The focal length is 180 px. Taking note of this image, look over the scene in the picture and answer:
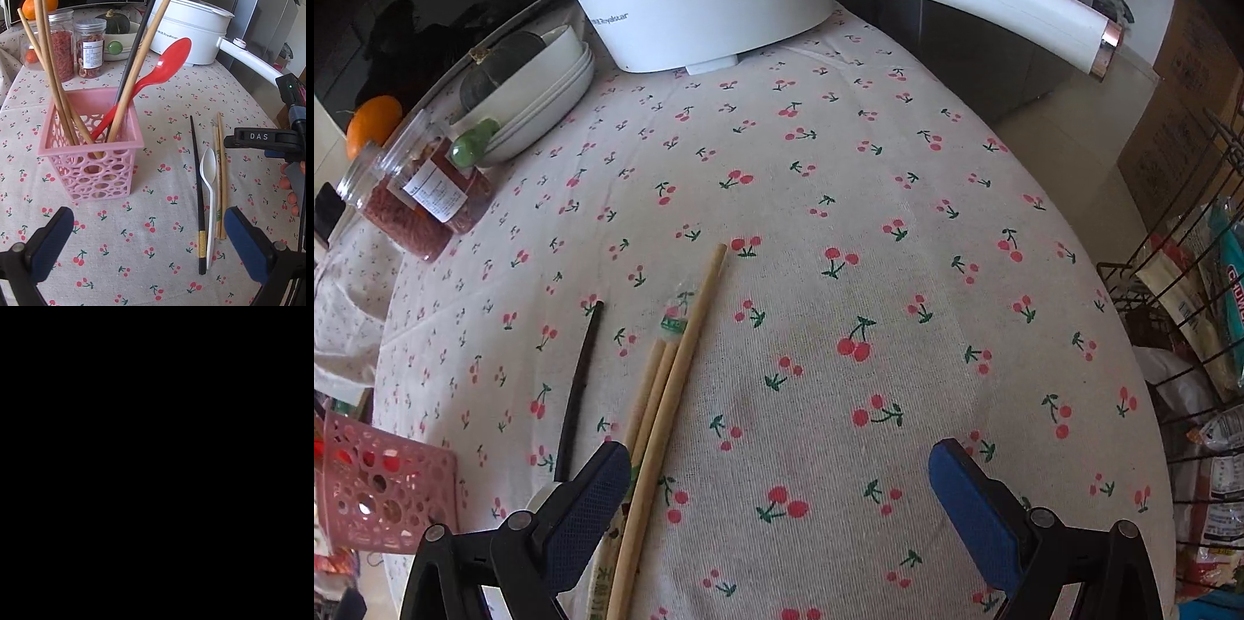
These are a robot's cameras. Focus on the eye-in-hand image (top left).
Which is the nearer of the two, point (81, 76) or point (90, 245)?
point (90, 245)

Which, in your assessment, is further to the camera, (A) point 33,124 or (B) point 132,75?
(A) point 33,124

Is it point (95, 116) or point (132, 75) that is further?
point (95, 116)

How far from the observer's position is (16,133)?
21.9 centimetres

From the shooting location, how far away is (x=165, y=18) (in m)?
0.337

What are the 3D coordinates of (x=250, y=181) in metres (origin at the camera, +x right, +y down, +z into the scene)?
(0.154, 0.043, 0.248)

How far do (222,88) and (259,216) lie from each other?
12.42 inches

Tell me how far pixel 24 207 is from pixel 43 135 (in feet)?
0.387

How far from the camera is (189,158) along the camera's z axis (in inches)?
9.97

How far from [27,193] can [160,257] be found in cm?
17.4

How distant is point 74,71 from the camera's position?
13.02 inches

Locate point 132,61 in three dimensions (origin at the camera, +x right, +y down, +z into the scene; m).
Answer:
(-0.018, -0.084, 0.148)

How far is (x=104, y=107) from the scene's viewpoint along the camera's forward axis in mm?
172

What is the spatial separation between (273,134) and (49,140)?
213 millimetres

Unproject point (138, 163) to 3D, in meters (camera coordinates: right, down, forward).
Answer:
(-0.019, 0.014, 0.233)

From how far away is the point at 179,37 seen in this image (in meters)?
0.362

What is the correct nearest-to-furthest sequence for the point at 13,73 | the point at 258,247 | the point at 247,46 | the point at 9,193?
the point at 258,247 < the point at 9,193 < the point at 13,73 < the point at 247,46

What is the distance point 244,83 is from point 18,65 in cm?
97.6

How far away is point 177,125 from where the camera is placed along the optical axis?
0.291 m

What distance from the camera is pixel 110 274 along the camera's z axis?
0.147m

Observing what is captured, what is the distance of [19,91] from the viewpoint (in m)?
0.275

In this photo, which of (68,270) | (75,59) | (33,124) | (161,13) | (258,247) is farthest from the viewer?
(75,59)

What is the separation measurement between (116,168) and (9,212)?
0.504ft
